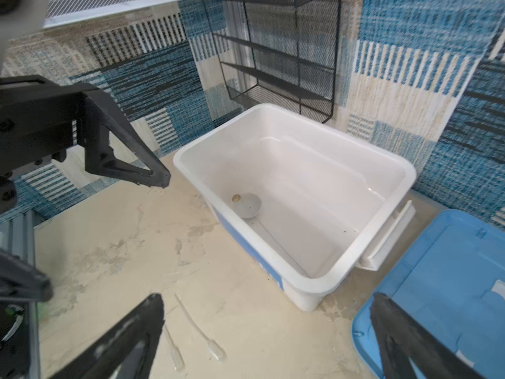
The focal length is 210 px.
Where should a highlight box go to cover the blue lid, right or left?
A) left B) right
Answer: B) right
If the picture were mirrored horizontally, on which side of the white handle would the blue lid show up, right or left?
A) right B) left
Answer: B) left
To extend this photo's scene beyond the gripper, continuing away from the white handle, should I add canvas on the right or left edge?
A) right B) left
Answer: B) left
